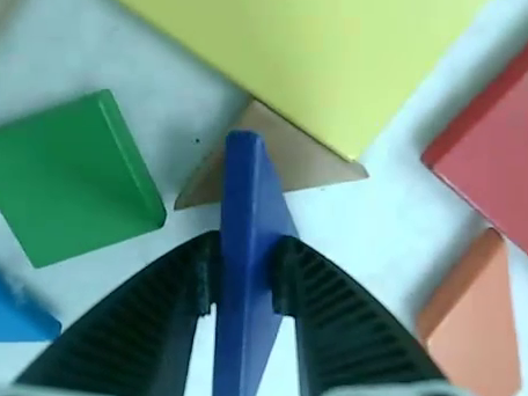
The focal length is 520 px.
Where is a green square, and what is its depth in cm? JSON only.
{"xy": [67, 180], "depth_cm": 12.0}
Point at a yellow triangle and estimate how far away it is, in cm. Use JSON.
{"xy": [330, 30], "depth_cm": 11.3}
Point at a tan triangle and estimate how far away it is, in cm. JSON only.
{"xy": [307, 163], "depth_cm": 12.3}
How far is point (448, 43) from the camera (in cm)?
11.5
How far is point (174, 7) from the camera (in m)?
0.110
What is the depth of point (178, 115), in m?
0.125
